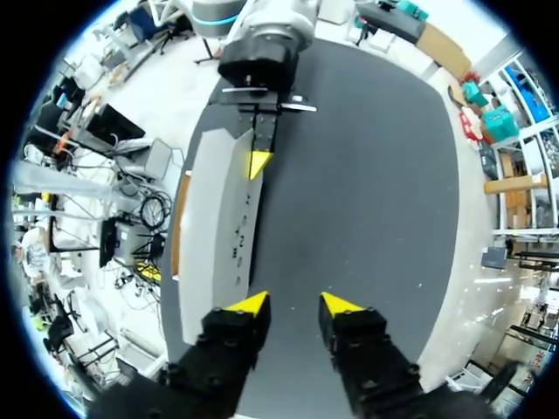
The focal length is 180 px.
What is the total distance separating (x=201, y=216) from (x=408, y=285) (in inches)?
16.28

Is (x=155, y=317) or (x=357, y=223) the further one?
(x=155, y=317)

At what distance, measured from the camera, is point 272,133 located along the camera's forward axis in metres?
0.192

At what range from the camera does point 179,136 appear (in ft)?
3.553

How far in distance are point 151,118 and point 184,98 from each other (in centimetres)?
37.5

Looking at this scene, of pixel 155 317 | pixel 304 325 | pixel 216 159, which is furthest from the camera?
pixel 155 317

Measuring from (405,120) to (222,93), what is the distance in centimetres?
43.5

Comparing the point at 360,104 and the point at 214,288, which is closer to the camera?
the point at 214,288

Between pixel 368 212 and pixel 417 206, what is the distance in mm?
136

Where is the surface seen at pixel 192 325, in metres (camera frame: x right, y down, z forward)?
(-0.084, 0.085, 0.120)

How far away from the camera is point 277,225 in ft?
1.073

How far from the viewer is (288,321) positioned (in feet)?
1.052

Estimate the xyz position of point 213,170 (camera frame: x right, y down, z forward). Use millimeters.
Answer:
(-62, -42, 130)

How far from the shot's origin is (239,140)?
0.516ft

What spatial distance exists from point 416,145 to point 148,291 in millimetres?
1732

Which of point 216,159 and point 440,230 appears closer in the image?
point 216,159

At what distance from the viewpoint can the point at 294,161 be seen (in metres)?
0.333

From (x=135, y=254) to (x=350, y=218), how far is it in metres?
1.181

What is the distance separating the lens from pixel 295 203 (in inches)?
12.99

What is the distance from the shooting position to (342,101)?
0.343 meters

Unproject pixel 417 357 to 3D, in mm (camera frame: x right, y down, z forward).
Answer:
(369, 392, 330)

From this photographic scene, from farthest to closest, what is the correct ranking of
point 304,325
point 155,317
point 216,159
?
point 155,317 → point 304,325 → point 216,159

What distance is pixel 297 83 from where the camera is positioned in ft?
1.119
